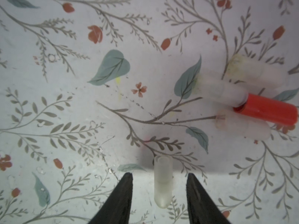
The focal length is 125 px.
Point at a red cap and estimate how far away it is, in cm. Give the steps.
Location: (266, 109)
Edge pixels: (245, 103), (298, 118)
Size in pixels = sqrt((298 - 245)^2 + (118 - 103)^2) = 55 px
Real size ≈ 3.9 cm
Depth = focal length * real size / size in pixels = 125 * 3.9 / 55 = 8.9 cm
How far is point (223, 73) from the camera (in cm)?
9.8
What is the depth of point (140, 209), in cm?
11.6
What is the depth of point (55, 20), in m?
0.091
